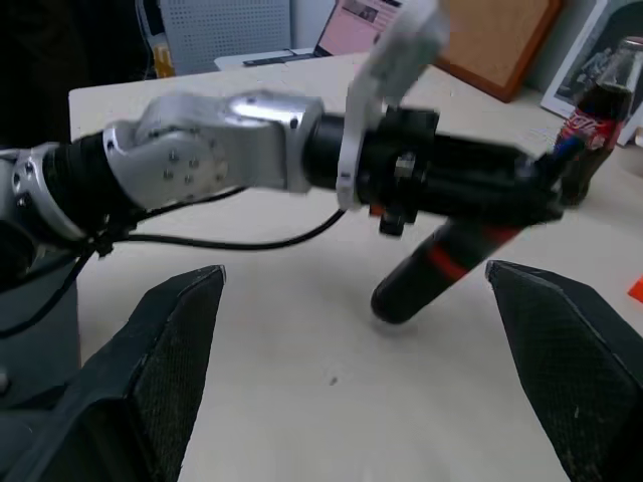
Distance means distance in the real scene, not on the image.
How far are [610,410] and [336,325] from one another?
0.861 feet

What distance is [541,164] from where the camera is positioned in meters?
0.189

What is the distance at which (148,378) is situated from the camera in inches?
2.40

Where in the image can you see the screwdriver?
[434, 274]

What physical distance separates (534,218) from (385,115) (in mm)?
93

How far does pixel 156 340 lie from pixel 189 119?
17.6 cm

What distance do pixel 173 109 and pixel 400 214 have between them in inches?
5.48

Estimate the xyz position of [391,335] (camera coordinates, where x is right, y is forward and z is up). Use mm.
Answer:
(58, 311, -73)

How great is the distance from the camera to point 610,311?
70 millimetres

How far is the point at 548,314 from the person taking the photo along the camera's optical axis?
78mm

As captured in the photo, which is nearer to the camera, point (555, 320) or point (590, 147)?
point (555, 320)

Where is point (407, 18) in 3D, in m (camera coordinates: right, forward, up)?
(0.039, 0.170, 0.098)

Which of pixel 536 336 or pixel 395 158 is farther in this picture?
pixel 395 158

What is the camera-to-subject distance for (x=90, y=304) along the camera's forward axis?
326mm

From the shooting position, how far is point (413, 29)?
0.171 metres

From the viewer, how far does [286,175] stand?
0.237 m

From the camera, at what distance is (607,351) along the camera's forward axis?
62 millimetres

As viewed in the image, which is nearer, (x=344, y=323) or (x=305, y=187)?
(x=305, y=187)
